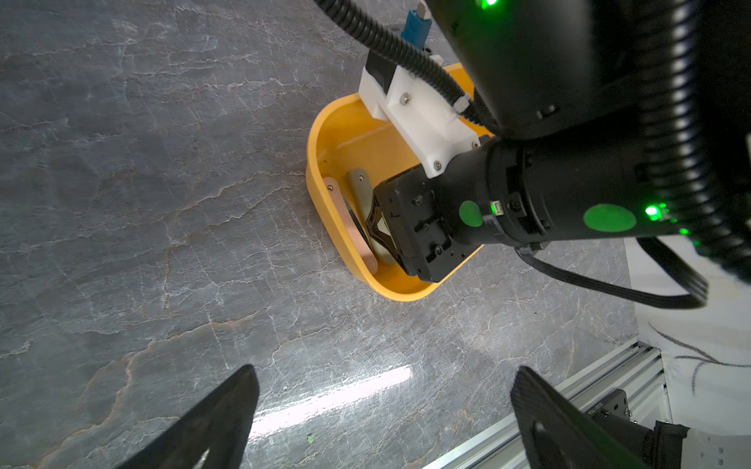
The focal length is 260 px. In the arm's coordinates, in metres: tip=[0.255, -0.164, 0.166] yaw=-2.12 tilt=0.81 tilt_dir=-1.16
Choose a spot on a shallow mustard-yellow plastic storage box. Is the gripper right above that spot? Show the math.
Shallow mustard-yellow plastic storage box: at (353, 140)
Going straight down, the gripper lands at: (287, 322)
Offset right in the picture ~ 0.055 m
Offset up in the picture ~ 0.167 m
Picture right, in the arm's axes = (cos(yaw), sin(yaw)) = (cos(-2.12), sin(-2.12)) = (-0.522, -0.853)
Picture up, in the arm's axes = (-sin(yaw), cos(yaw)) = (0.853, -0.522)
Move = offset right * picture right + offset up * picture up = 0.055 * (-0.522, -0.853) + 0.167 * (0.853, -0.522) = (0.114, -0.134) m
Goal = tip + move = (0.255, -0.164) + (0.114, -0.134) = (0.369, -0.298) m
Distance to move = sqrt(0.114**2 + (-0.134)**2) = 0.176 m
Lined up (within 0.02 m)? 0.176 >= 0.02, so no
